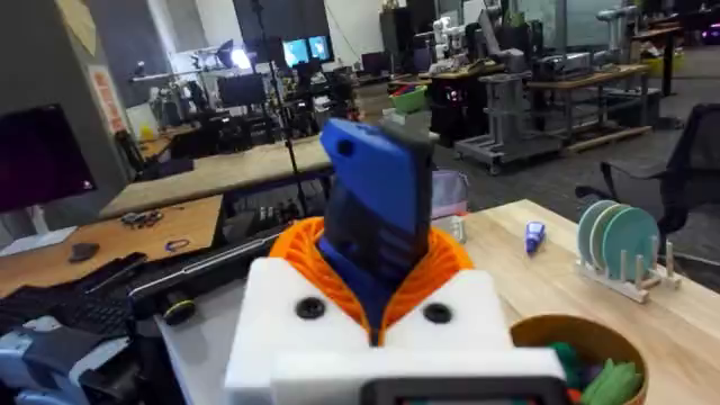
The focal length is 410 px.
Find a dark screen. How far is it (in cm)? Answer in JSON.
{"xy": [45, 158], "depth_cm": 163.1}
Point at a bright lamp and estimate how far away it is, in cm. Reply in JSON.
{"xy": [240, 57], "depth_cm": 562.1}
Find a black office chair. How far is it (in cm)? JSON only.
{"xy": [675, 168], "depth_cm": 149.9}
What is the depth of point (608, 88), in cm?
434.2
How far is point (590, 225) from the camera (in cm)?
67.9
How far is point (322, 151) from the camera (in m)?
2.477
